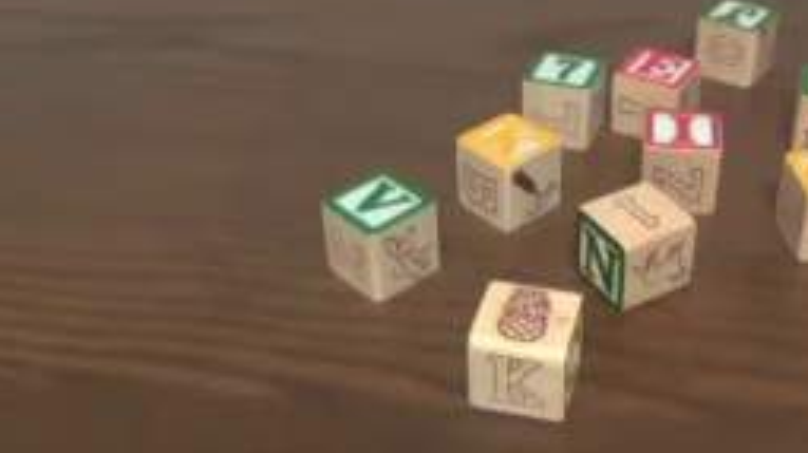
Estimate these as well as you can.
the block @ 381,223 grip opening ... 1.7 inches
